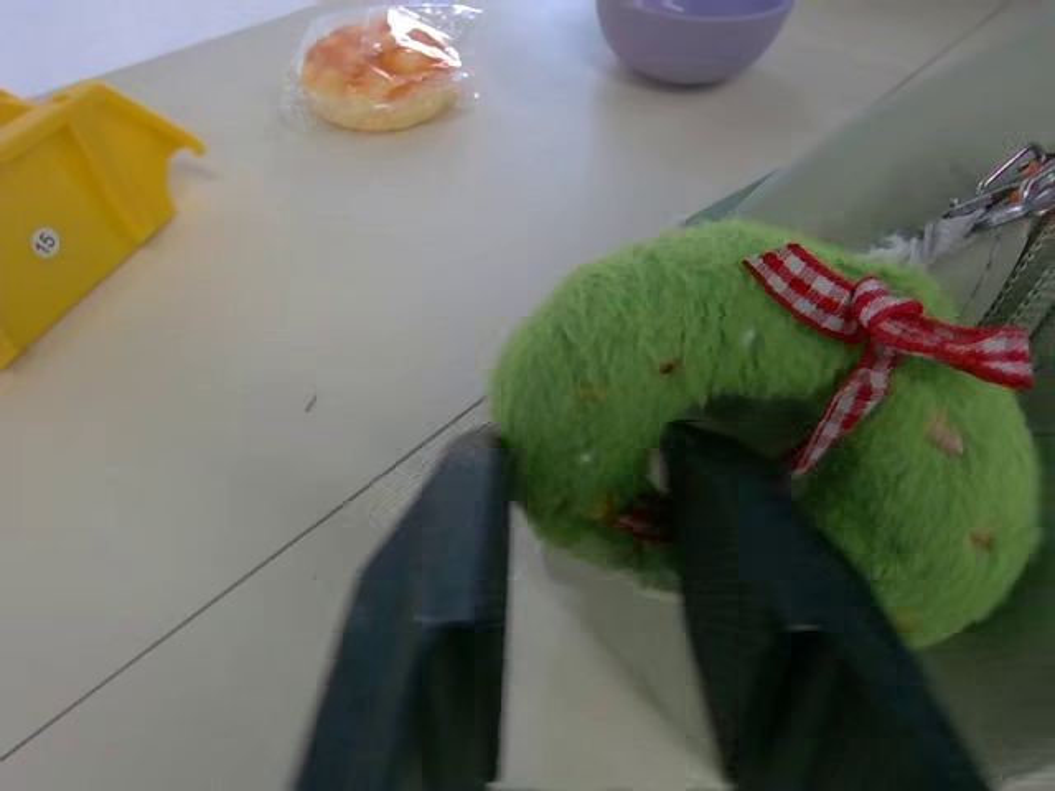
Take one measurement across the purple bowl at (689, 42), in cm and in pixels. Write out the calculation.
Physical span ≈ 10.2 cm
Edges: (609, 42), (770, 42)
Span in pixels = 770 - 609 = 161 px
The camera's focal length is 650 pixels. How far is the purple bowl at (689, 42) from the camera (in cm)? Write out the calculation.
Distance from the camera = focal length × physical span / span in pixels = 650 × 10.2 / 161 = 41.2 cm
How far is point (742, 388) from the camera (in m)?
0.086
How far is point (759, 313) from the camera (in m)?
0.084
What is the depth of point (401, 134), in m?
0.397
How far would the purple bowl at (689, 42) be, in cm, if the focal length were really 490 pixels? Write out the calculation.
Distance from the camera = focal length × physical span / span in pixels = 490 × 10.2 / 161 = 31.0 cm
